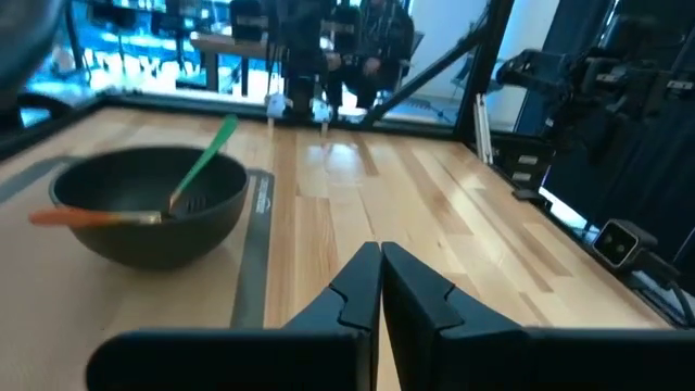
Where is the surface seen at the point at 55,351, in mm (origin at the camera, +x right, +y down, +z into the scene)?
(-193, 100, 229)

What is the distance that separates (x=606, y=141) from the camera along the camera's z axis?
714mm

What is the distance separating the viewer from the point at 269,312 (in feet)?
0.93

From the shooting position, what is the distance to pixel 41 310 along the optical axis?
0.836 ft

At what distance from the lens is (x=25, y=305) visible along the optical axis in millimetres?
256

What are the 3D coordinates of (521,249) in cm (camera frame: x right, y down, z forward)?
(20.8, 6.1, 42.4)

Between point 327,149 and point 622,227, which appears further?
point 327,149

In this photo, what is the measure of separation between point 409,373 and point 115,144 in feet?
1.92

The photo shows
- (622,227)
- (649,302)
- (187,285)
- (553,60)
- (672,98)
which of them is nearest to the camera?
(187,285)

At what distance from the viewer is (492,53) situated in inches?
26.98

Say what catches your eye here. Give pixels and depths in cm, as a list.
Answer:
- orange-handled utensil (88, 218): 20.6 cm

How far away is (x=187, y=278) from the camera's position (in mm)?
304

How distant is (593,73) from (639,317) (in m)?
0.52

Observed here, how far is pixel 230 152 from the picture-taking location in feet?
1.82

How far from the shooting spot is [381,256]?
0.309 feet

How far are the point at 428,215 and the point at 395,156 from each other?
206 millimetres

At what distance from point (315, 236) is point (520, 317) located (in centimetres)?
21.7

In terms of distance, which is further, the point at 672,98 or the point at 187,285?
the point at 672,98
